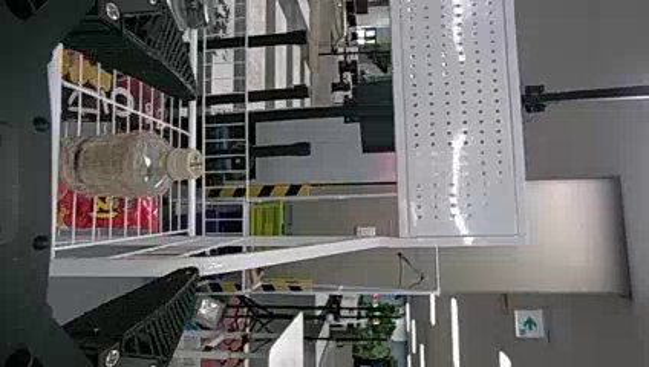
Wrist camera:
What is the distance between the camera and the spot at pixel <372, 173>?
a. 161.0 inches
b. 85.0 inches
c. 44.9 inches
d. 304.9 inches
b. 85.0 inches
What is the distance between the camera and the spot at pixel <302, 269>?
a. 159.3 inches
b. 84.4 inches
b. 84.4 inches
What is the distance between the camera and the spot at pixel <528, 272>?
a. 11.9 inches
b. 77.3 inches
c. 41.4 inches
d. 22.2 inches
b. 77.3 inches
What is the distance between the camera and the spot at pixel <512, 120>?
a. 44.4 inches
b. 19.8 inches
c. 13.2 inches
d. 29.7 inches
b. 19.8 inches
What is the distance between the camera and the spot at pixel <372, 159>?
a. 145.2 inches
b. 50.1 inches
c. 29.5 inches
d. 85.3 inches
d. 85.3 inches
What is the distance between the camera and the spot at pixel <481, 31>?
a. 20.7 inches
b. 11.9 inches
a. 20.7 inches
